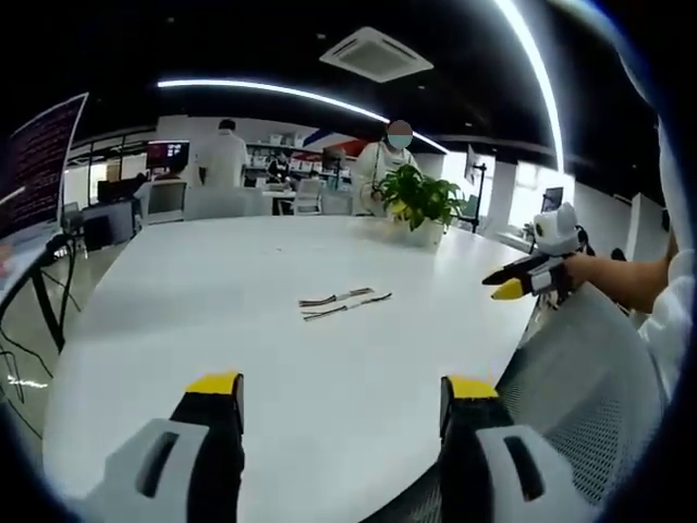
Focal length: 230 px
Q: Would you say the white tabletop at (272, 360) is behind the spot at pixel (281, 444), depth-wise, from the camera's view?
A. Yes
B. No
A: A
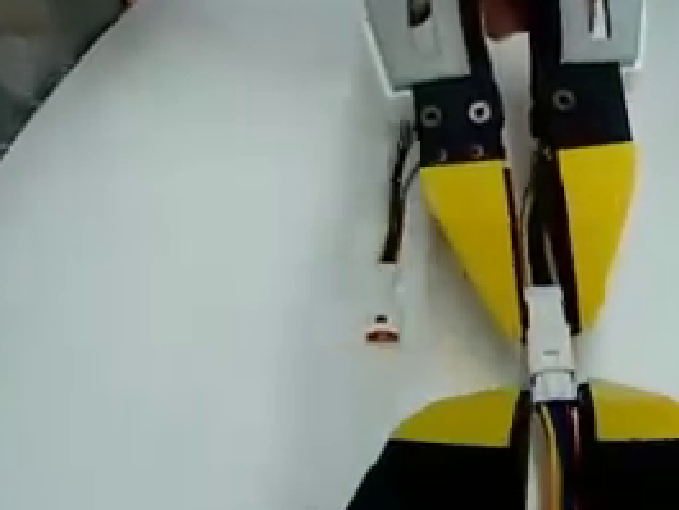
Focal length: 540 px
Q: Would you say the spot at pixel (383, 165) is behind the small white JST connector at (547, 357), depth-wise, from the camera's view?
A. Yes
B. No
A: A
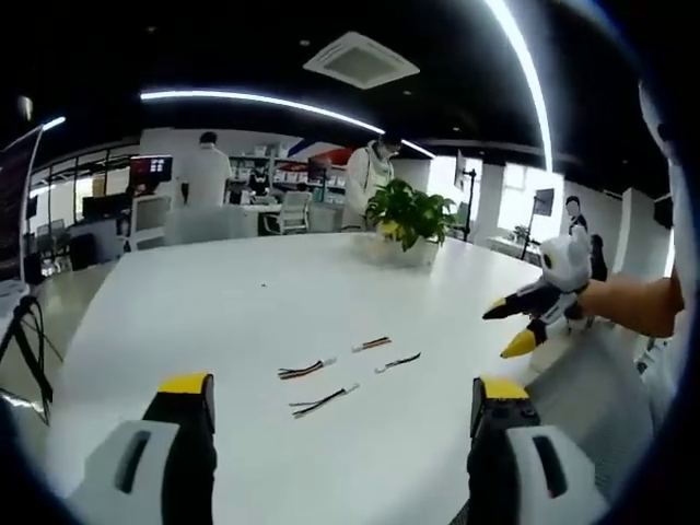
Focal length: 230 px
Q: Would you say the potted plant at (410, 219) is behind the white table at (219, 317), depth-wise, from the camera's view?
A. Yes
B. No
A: A
